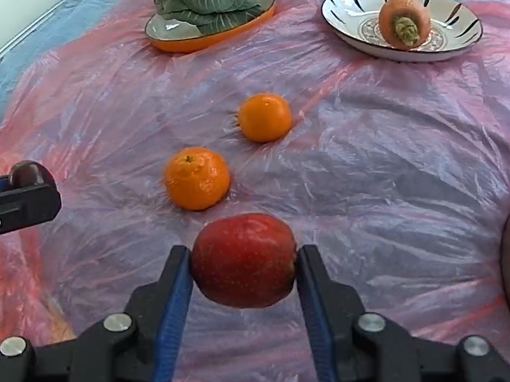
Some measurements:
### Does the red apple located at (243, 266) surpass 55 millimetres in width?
No.

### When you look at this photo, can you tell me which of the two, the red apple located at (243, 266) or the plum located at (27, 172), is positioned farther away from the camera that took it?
The plum.

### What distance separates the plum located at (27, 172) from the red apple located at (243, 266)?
126 millimetres.

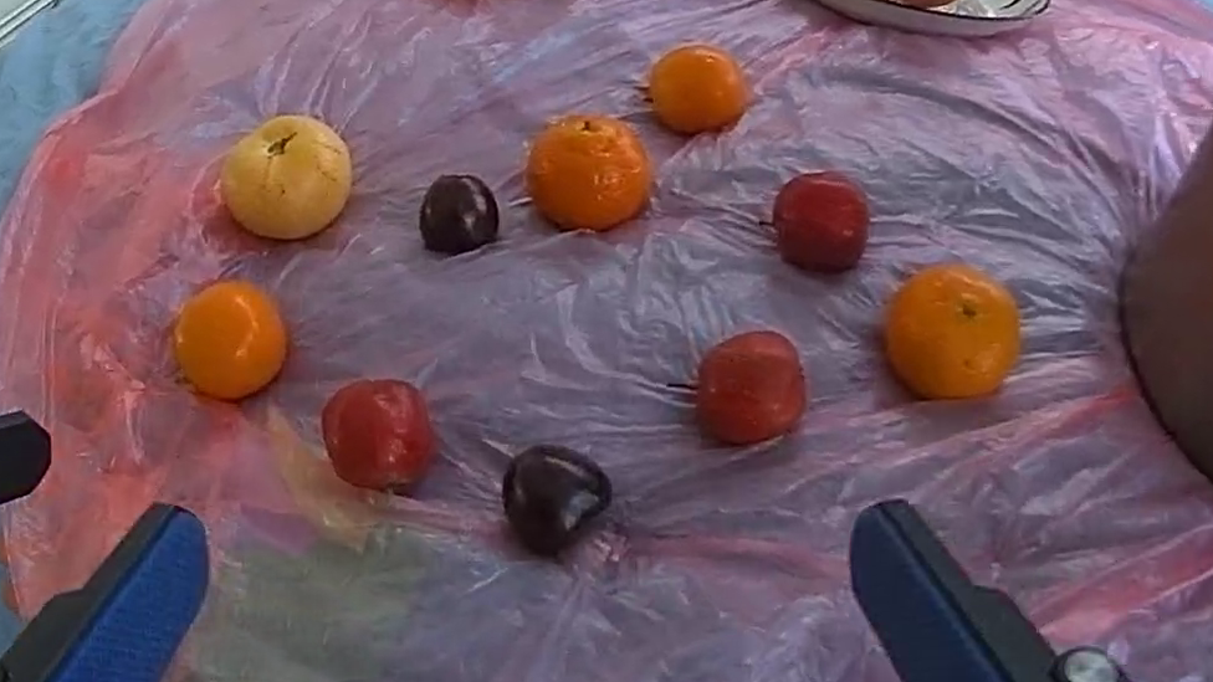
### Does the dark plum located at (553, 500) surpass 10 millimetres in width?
Yes.

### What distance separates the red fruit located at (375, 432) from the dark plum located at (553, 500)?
52 millimetres.

